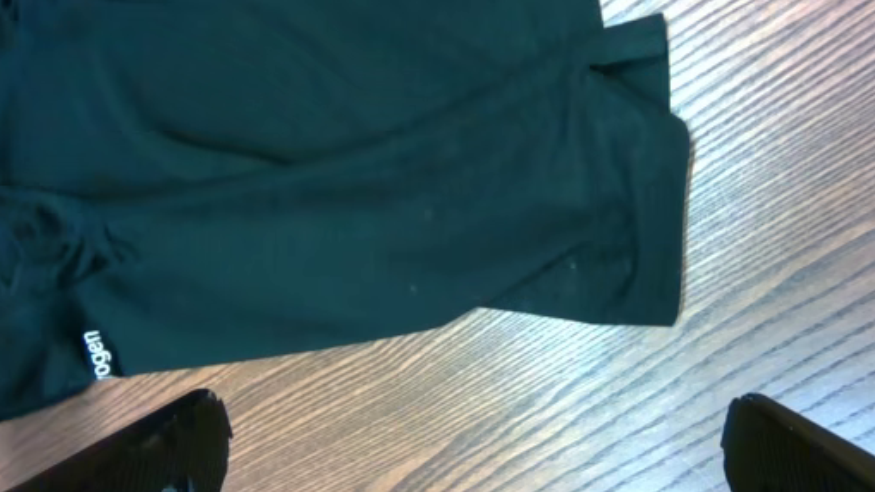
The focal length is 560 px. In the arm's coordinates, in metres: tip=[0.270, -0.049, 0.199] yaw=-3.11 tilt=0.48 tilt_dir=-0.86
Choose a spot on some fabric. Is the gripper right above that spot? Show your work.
Fabric: pixel (317, 140)
Spot straight below the gripper: (601, 264)
Error right in the image ~ -0.176 m
Error up in the image ~ 0.069 m
Image right, in the arm's axes = (cos(yaw), sin(yaw)) = (cos(-3.11), sin(-3.11)) = (-1.000, -0.032)
Image up, in the arm's axes = (-sin(yaw), cos(yaw)) = (0.032, -1.000)
Move = error right * image right + error up * image up = -0.176 * (-1.000, -0.032) + 0.069 * (0.032, -1.000) = (0.178, -0.063) m
Target = tip + move = (0.270, -0.049) + (0.178, -0.063) = (0.448, -0.112) m
Distance to move = sqrt(0.178**2 + (-0.063)**2) = 0.189 m
Lined up (within 0.02 m)? 0.189 >= 0.02, so no
